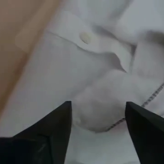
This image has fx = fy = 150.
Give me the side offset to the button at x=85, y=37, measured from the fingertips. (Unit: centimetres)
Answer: 1.4cm left
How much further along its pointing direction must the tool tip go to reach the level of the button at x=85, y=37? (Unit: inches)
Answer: around 2.9in
